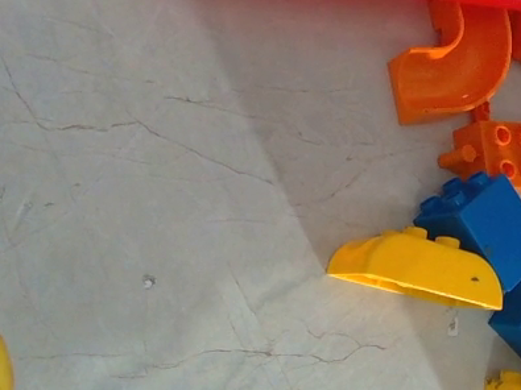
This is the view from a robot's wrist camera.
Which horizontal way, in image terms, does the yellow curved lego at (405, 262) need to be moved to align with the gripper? Left
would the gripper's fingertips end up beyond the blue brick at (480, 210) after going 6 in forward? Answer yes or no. Yes
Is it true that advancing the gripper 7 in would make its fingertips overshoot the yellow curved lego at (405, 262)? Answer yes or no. Yes
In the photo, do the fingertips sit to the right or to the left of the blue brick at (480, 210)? Left
